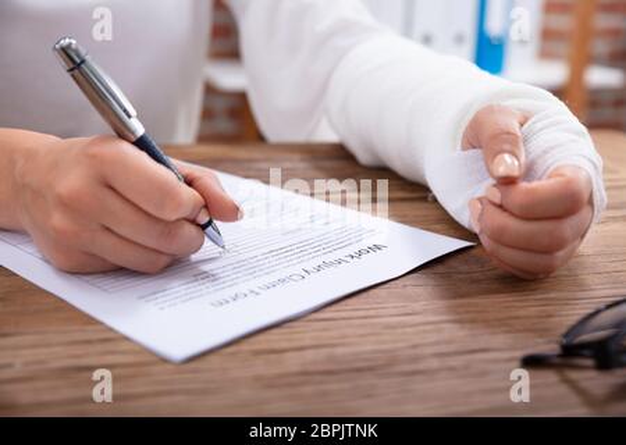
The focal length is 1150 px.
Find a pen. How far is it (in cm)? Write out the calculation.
Pixel: (116, 110)
Endpoints: (60, 41), (224, 246)
Size in pixels = sqrt((224 - 60)**2 + (246 - 41)**2) = 263 px
Actual size ~ 13.0 cm
Depth = focal length * actual size / size in pixels = 1150 * 13.0 / 263 = 56.8 cm
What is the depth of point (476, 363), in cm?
50.9
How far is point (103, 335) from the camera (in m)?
0.52
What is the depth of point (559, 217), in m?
0.58
